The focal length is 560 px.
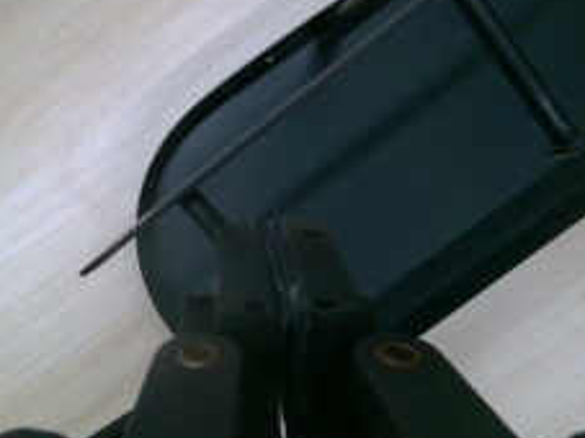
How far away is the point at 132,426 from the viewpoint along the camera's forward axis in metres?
0.06

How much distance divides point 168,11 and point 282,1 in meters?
0.06

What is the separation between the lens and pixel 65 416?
279 mm

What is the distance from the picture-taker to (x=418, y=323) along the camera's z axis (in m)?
0.30

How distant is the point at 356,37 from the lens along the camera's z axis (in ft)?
0.96

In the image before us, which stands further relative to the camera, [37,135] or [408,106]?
[408,106]

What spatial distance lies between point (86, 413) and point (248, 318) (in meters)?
0.24

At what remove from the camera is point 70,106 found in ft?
0.89

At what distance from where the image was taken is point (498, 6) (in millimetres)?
303

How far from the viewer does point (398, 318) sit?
0.30 metres

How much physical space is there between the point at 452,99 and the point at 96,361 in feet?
0.75

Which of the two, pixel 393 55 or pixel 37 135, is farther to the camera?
pixel 393 55

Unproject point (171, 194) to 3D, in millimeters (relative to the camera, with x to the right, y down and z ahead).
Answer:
(-62, -12, 280)

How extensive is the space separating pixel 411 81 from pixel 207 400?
0.26 m

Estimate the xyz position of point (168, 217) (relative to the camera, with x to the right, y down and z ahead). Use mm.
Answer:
(-64, -1, 281)

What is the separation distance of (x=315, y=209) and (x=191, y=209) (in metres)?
0.06

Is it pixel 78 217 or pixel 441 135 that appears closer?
pixel 78 217

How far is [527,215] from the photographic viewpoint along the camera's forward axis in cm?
31.3

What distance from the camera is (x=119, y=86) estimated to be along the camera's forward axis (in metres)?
0.28

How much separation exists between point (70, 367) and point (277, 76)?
0.608 feet

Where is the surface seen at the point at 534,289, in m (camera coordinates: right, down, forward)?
(0.127, 0.038, 0.318)
